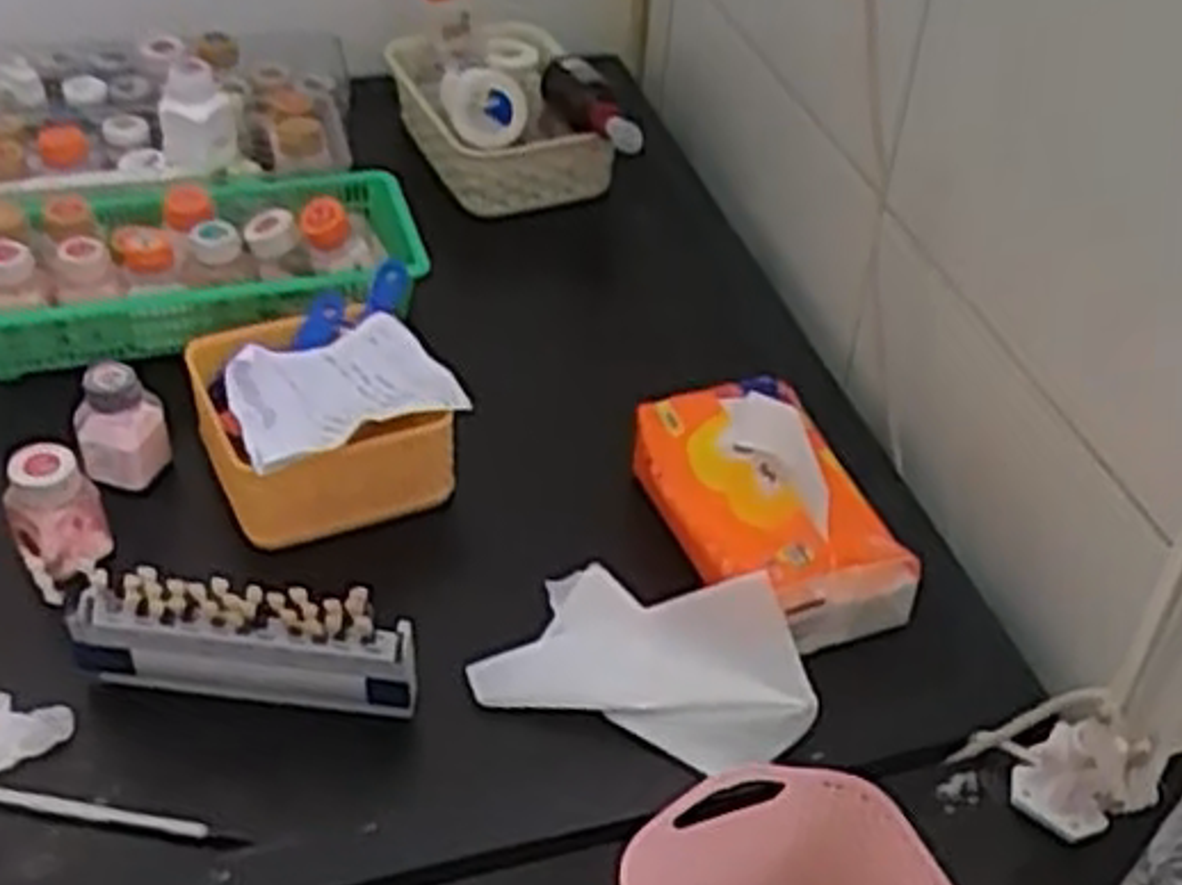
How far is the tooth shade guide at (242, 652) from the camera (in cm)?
73.2
